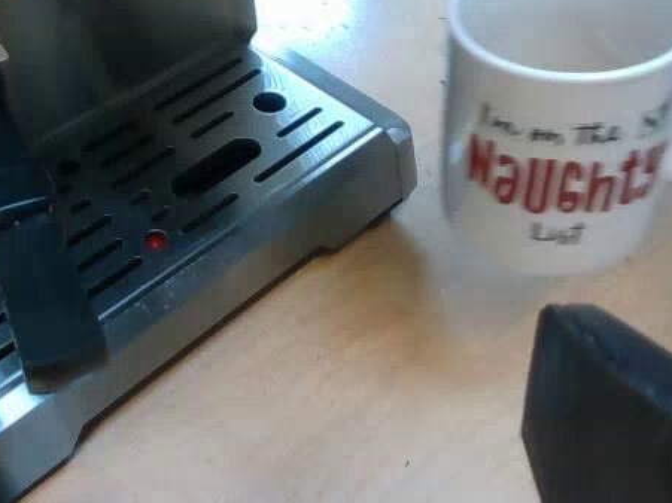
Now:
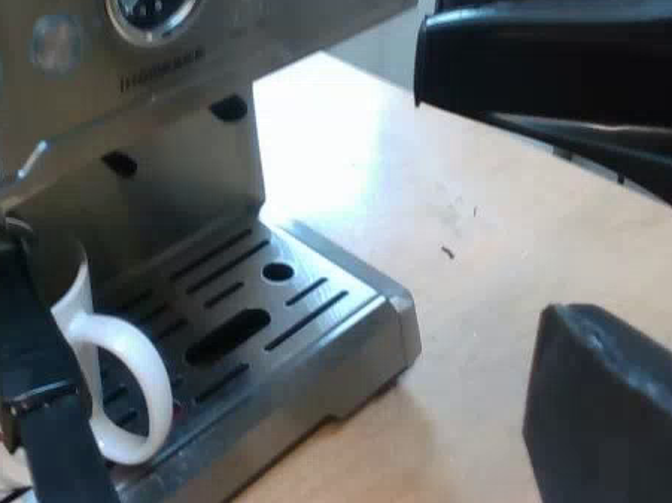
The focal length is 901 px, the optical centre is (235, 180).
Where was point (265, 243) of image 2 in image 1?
[256, 72]
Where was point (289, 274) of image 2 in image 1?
[281, 104]
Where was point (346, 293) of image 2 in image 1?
[341, 124]
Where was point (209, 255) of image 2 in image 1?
[197, 84]
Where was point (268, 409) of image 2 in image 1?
[258, 240]
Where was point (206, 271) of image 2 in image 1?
[193, 101]
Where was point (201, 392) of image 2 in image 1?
[188, 222]
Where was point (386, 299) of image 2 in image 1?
[383, 131]
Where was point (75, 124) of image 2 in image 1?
out of view
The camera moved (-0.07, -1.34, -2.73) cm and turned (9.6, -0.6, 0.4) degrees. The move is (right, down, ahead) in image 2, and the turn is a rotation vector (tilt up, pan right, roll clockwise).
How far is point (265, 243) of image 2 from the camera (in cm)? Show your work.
Match in image 1: (256, 72)
Lens distortion: small
With the camera's turn undone = (256, 72) rotated by (-9.6, 0.6, -0.4) degrees = (265, 223)
Parallax in y = 223 - 243 = -20 px
Pixels from centre = 223 - 180 = 43 px
Depth = (focal length * move down - pixels from centre * move ahead) / parallax = (901 * (-1.34) - 43 * (-2.73)) / (-20) = (-1207.34 - (-117.39)) / (-20) = -1089.95 / (-20) = 54.5 cm
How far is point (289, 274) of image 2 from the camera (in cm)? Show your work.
Match in image 1: (281, 104)
Lens distortion: small
With the camera's turn undone = (281, 104) rotated by (-9.6, 0.6, -0.4) degrees = (290, 255)
Parallax in y = 255 - 274 = -19 px
Pixels from centre = 255 - 180 = 75 px
Depth = (focal length * move down - pixels from centre * move ahead) / parallax = (901 * (-1.34) - 75 * (-2.73)) / (-19) = (-1207.34 - (-204.75)) / (-19) = -1002.59 / (-19) = 52.8 cm
